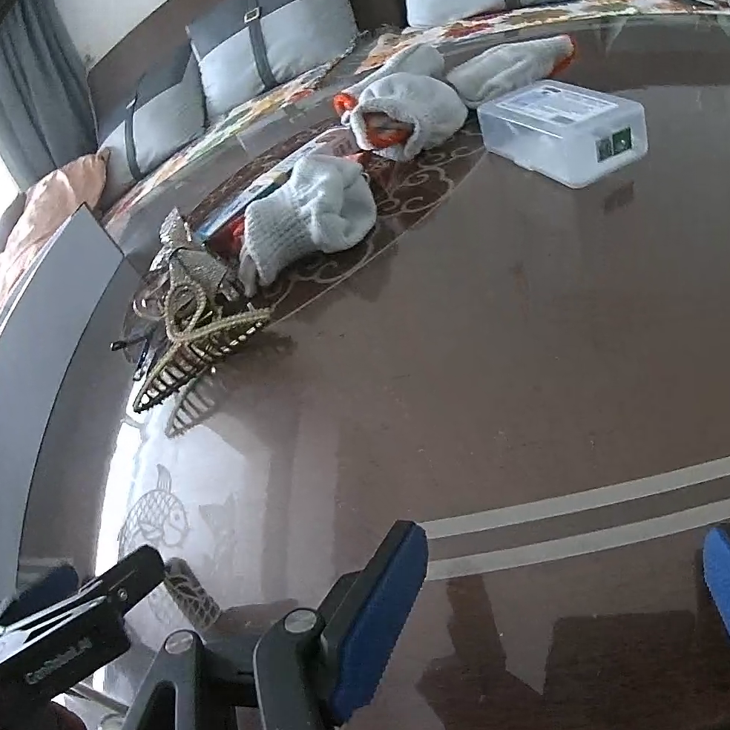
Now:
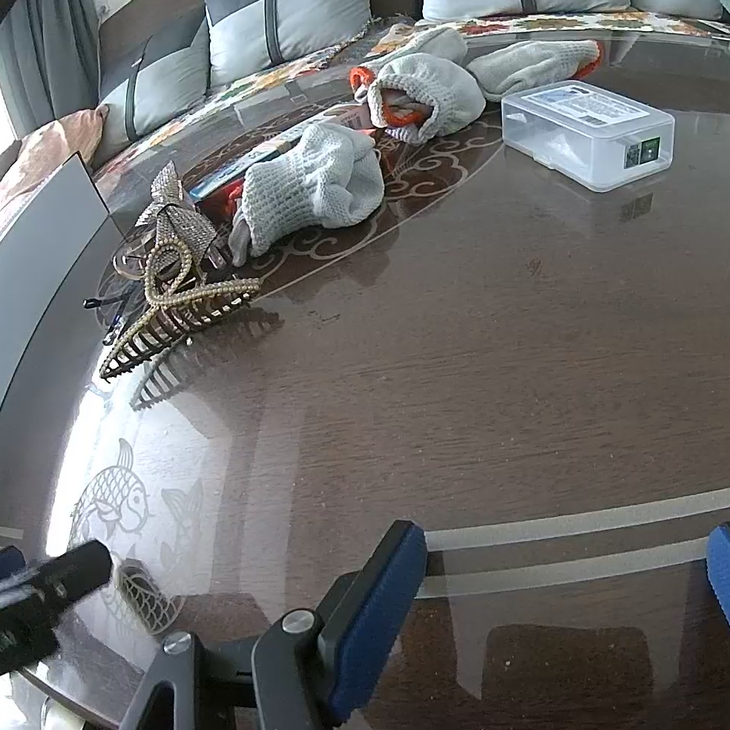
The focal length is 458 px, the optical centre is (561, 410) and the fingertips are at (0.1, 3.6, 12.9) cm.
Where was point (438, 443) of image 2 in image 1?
[443, 441]
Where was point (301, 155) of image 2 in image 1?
[294, 188]
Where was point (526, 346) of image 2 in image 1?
[518, 344]
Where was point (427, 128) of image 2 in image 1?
[412, 145]
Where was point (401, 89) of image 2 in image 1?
[382, 111]
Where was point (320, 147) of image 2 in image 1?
[310, 179]
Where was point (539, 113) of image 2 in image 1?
[512, 119]
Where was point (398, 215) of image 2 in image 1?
[394, 230]
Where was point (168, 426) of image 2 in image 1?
[201, 448]
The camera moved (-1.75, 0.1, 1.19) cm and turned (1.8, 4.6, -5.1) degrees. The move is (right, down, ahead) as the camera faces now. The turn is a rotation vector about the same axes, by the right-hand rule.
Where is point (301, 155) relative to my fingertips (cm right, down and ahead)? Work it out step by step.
Same point in image 1: (294, 188)
Lens distortion: too large to triangulate
Depth by eye: about 17.5 cm
Right of the camera: about -13.0 cm
Down from the camera: about -12.7 cm
Offset = (right, down, depth) - fingertips = (-13.0, -12.7, 17.5) - (0.1, 3.6, 12.9) = (-13.1, -16.3, 4.6) cm
If I closed now, would that point be between the fingertips? no
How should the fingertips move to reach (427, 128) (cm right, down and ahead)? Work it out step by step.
Same point in image 1: (412, 145)
Lens distortion: too large to triangulate
Depth by eye: about 23.0 cm
Right of the camera: about -8.1 cm
Down from the camera: about -17.0 cm
Offset = (right, down, depth) - fingertips = (-8.1, -17.0, 23.0) - (0.1, 3.6, 12.9) = (-8.2, -20.6, 10.1) cm
If I closed now, would that point be between the fingertips? no
